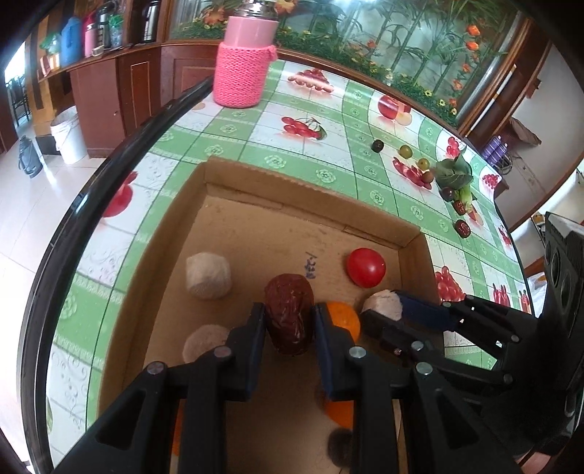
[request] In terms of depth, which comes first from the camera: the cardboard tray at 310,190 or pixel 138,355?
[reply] pixel 138,355
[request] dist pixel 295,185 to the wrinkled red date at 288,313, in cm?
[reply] 10.0cm
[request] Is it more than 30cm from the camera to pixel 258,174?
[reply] no
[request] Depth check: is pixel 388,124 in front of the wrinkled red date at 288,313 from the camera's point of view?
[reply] no
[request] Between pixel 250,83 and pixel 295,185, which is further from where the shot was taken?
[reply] pixel 250,83
